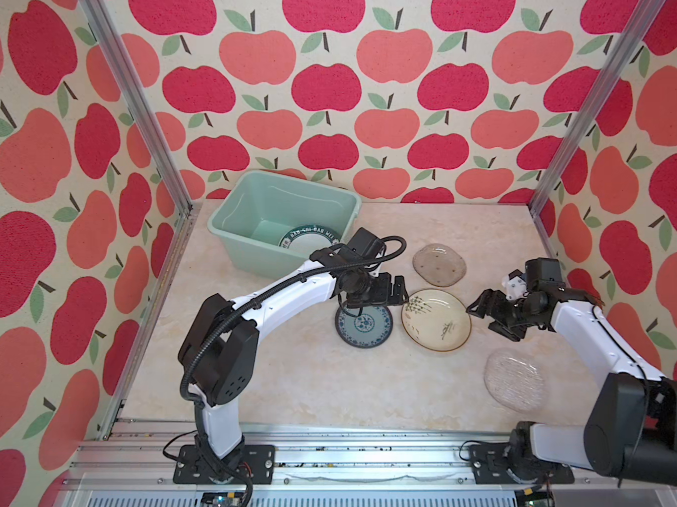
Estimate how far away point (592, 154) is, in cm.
99.7
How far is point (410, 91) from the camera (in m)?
0.984
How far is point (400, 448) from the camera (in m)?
0.792
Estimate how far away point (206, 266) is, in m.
1.074
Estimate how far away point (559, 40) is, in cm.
87.7
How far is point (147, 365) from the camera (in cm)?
89.0
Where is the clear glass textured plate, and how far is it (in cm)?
(516, 380), 86.9 cm
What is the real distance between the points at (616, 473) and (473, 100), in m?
0.872
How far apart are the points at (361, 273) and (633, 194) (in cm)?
66.2
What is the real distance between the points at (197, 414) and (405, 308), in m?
0.565
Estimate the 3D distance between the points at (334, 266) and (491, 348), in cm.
53.0
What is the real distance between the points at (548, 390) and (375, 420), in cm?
41.6
